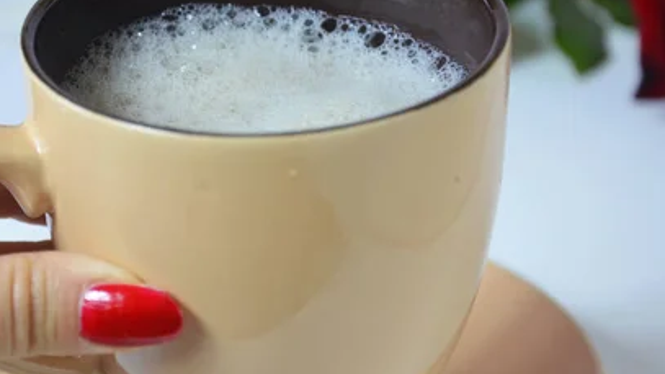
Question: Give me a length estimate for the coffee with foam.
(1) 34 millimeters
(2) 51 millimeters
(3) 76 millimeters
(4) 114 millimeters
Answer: (3) 76 millimeters

